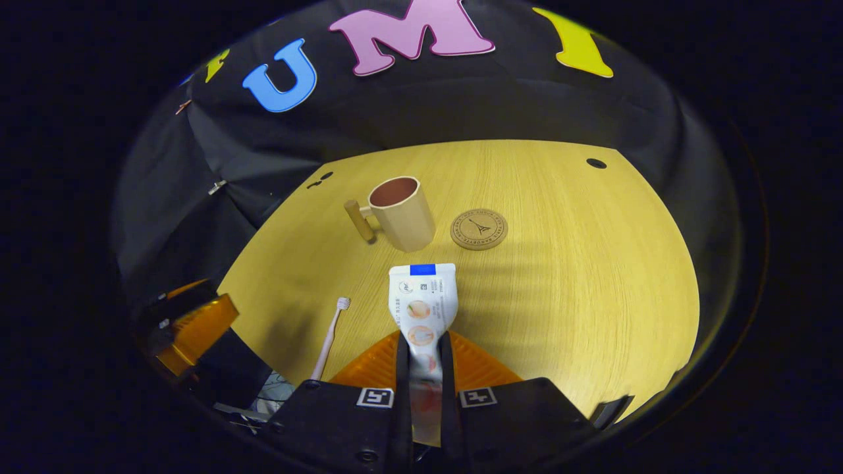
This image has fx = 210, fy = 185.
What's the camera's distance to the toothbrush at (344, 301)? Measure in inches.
11.3 inches.
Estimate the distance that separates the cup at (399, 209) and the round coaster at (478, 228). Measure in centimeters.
13.4 centimeters.
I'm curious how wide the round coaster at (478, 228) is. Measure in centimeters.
9.1 centimeters.
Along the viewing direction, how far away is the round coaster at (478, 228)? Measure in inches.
13.0 inches.
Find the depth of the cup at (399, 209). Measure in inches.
10.9 inches.
